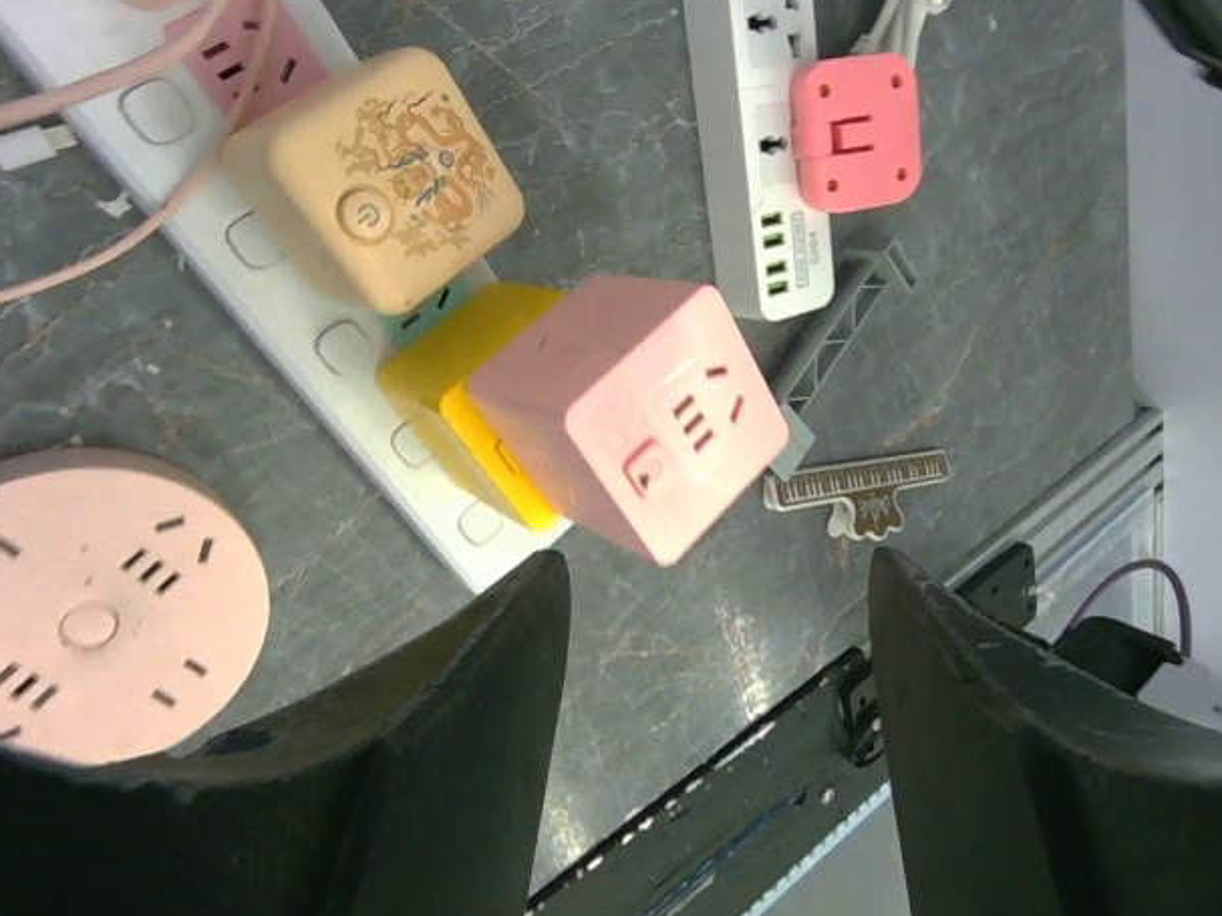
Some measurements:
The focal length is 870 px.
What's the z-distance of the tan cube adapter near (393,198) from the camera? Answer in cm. 23.4 cm
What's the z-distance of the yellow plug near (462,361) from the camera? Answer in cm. 26.9 cm
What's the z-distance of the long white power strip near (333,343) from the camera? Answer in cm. 28.7 cm
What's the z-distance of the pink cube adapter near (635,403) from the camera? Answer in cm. 22.7 cm
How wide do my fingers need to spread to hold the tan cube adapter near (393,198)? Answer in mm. 58 mm
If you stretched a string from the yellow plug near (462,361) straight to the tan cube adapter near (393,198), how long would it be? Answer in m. 0.054 m
